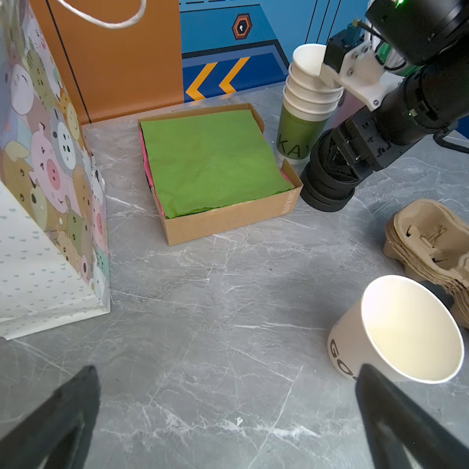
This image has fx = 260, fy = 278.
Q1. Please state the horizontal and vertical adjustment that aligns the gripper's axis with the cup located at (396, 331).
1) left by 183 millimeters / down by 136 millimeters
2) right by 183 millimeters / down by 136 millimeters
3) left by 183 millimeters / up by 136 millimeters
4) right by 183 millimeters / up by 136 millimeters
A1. 2) right by 183 millimeters / down by 136 millimeters

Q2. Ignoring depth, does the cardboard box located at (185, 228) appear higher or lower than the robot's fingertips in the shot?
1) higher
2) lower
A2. 1) higher

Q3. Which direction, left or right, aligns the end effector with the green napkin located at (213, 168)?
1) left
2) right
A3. 1) left

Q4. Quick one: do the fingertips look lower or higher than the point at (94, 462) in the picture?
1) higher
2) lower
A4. 1) higher

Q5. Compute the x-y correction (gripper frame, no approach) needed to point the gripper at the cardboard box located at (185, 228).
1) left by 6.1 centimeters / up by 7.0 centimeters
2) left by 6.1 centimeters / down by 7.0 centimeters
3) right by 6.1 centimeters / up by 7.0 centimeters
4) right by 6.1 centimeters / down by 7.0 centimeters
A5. 2) left by 6.1 centimeters / down by 7.0 centimeters

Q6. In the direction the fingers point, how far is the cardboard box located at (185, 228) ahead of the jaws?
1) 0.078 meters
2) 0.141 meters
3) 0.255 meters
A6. 3) 0.255 meters

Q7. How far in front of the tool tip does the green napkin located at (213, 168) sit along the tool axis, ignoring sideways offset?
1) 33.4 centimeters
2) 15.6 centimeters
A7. 1) 33.4 centimeters

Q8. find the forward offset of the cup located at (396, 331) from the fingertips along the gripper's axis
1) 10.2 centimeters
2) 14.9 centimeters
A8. 2) 14.9 centimeters

